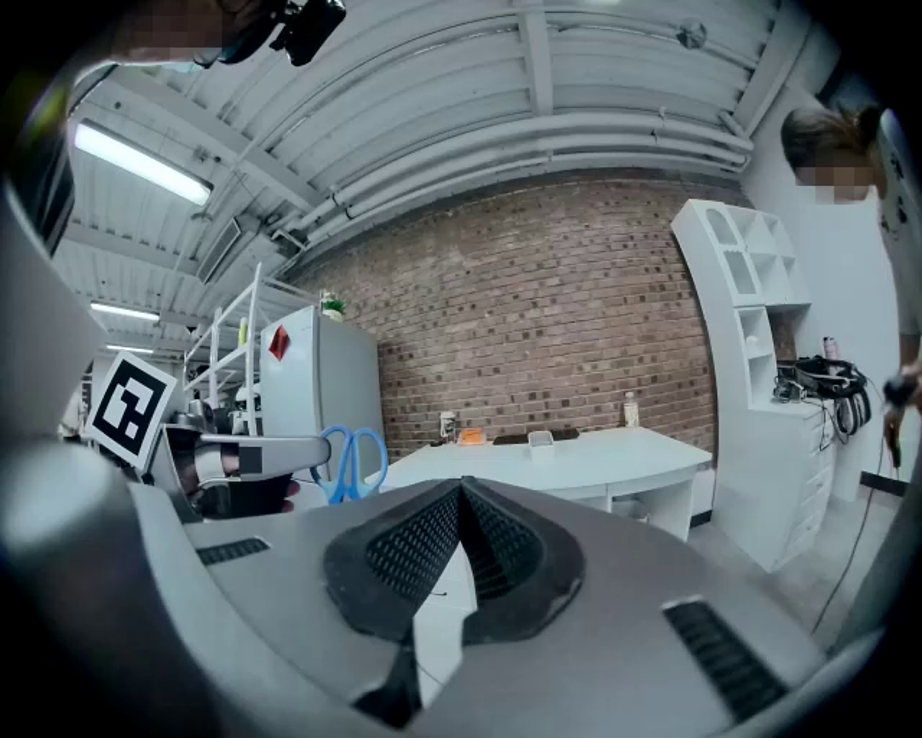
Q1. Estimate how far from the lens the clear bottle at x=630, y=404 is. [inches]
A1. 36.9

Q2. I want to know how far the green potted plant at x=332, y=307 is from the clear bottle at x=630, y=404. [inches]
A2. 66.1

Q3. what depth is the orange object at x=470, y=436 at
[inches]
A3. 46.0

